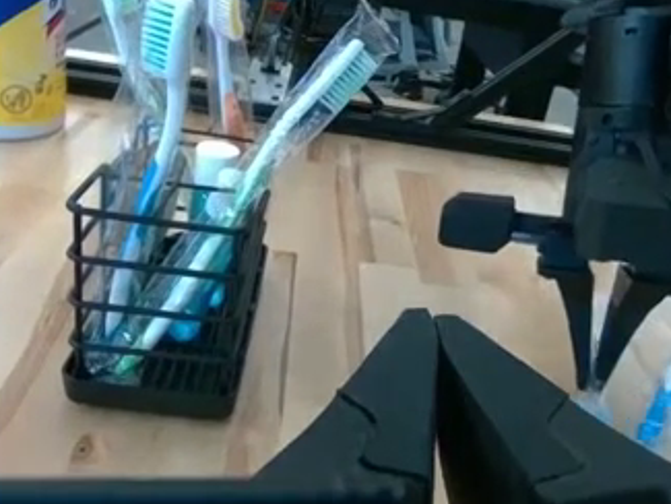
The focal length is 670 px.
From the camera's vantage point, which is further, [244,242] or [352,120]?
[352,120]

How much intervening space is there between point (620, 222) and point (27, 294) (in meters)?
0.323

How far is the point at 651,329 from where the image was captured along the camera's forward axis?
0.460 metres

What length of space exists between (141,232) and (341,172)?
0.374 m

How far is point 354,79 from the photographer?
0.286m

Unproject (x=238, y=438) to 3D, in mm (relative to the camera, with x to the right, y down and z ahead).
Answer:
(-44, 86, 315)

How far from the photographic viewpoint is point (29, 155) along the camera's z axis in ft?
1.890

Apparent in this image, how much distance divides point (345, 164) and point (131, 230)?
40.4cm

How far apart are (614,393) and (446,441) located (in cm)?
33.5

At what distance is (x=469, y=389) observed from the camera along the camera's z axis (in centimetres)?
7.9

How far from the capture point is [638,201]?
0.945 ft

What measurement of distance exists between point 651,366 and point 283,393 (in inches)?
9.34

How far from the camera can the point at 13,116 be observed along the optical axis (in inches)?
23.42

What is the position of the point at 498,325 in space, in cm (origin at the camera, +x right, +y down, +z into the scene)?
(10.7, 4.8, 43.7)

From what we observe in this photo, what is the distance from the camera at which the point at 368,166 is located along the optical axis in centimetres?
67.7

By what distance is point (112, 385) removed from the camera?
12.40 inches

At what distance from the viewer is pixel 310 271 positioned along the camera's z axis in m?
0.467

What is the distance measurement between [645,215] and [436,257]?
0.236m

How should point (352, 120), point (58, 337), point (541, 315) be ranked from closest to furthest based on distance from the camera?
1. point (58, 337)
2. point (541, 315)
3. point (352, 120)

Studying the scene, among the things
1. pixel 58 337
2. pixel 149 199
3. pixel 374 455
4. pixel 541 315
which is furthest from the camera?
pixel 541 315

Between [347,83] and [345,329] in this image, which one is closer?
[347,83]

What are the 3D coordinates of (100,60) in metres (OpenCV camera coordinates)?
(-0.279, -0.227, 0.798)

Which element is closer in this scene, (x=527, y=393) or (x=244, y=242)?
(x=527, y=393)
